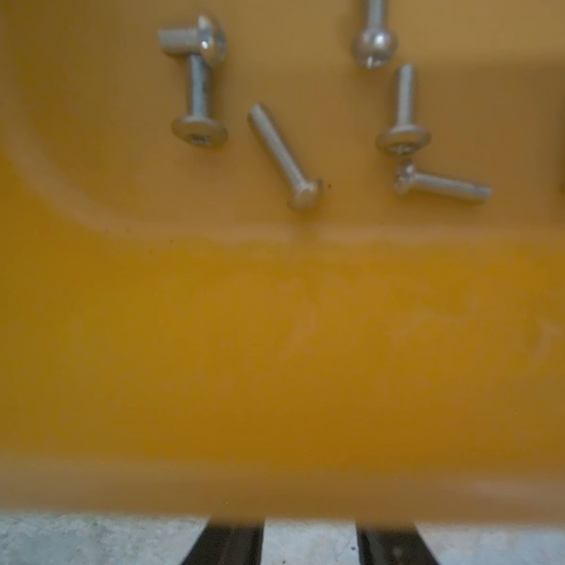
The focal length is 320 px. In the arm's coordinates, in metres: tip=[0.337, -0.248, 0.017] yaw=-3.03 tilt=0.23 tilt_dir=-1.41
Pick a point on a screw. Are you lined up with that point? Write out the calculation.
Screw: pixel (306, 189)
Where the gripper would land: (315, 468)
Error right in the image ≈ -0.003 m
Error up in the image ≈ 0.076 m
Image right, in the arm's axes = (cos(yaw), sin(yaw)) = (cos(-3.03), sin(-3.03)) = (-0.994, -0.111)
Image up, in the arm's axes = (-sin(yaw), cos(yaw)) = (0.111, -0.994)
Move = error right × image right + error up × image up = -0.003 × (-0.994, -0.111) + 0.076 × (0.111, -0.994) = (0.011, -0.075) m
Goal = tip + move = (0.337, -0.248) + (0.011, -0.075) = (0.348, -0.323) m
Length of the move = √(0.011² + (-0.075)²) = 0.076 m
Lined up (within 0.02 m)? 0.076 ≥ 0.02, so no
